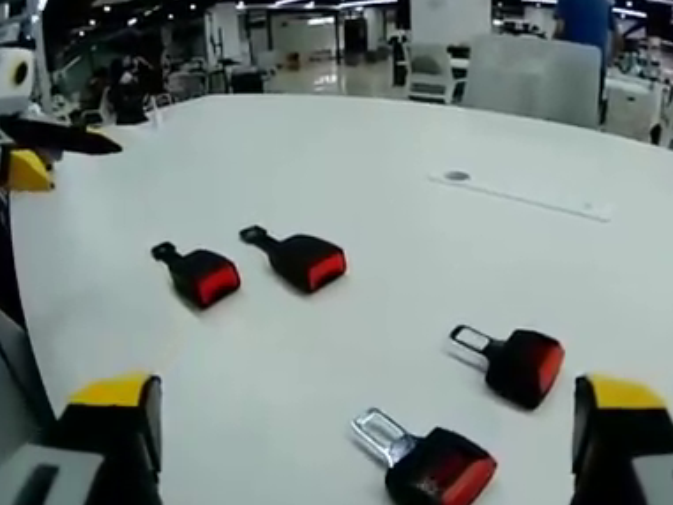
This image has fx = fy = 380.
[request] depth from camera for the spot at pixel x=463, y=218
[reply] 451mm
[request] Tell me the distance from the viewpoint to the spot at pixel x=470, y=309.
[reply] 309mm
[request] Report the point-to-point distance between the spot at pixel x=292, y=71 and the spot at pixel x=470, y=309.
[reply] 6404mm
[request] If I'm looking through this camera, how far away is the spot at pixel x=529, y=260?
[reply] 361mm
[request] Can you tell if the spot at pixel x=292, y=71 is closer to the camera than the spot at pixel x=417, y=6? Return a boolean.
[reply] false
[request] what is distance of the spot at pixel x=421, y=48 to the camera
[reply] 2959mm
[request] Could you estimate how far the spot at pixel x=666, y=274 is from the camera?
[reply] 300mm
